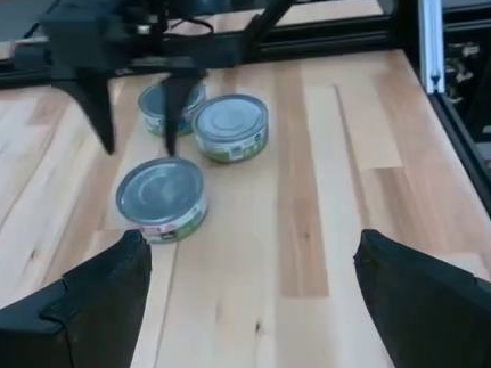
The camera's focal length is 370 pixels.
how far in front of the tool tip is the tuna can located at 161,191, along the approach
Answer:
approximately 21.8 cm
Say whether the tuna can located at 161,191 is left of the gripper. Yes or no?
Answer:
yes
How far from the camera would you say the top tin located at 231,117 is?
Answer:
approximately 42.0 cm
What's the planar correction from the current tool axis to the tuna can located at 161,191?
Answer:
left: 6.3 cm / down: 6.5 cm
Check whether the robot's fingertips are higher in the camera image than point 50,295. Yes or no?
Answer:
yes
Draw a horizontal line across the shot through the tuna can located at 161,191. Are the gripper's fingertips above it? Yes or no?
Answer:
no
